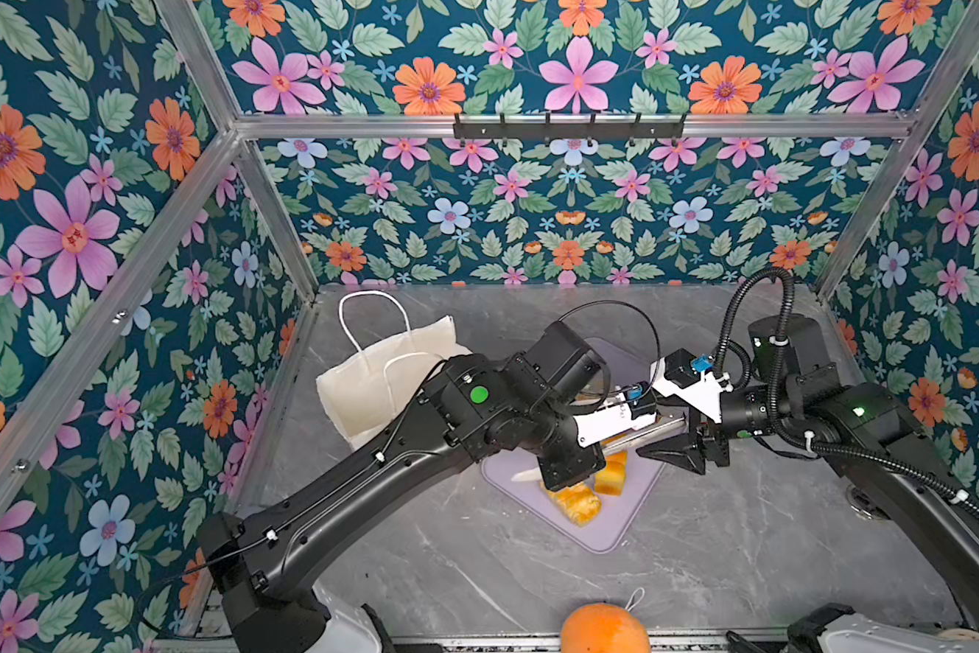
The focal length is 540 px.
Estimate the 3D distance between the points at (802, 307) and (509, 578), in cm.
85.2
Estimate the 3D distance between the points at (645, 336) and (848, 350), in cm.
45.3
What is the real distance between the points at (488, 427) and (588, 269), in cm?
83.3
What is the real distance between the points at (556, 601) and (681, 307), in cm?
67.5
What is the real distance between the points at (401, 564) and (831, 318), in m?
1.051
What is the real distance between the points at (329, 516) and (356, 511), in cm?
2.0
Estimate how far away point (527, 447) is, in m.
0.540
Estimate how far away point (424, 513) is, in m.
0.916
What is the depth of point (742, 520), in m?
0.901
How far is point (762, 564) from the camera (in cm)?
85.6
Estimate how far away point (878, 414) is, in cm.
49.4
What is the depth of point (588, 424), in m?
0.588
